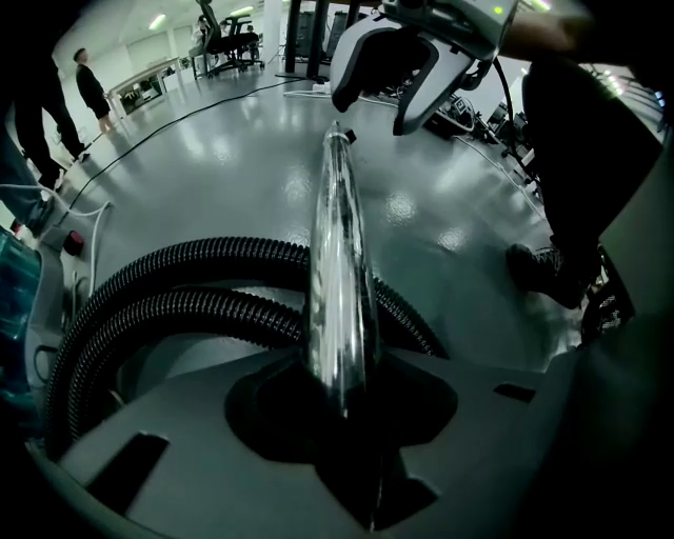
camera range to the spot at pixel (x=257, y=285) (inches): 7
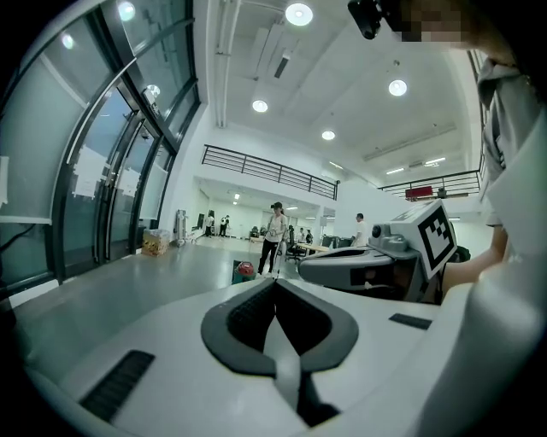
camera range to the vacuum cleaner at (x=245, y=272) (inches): 66
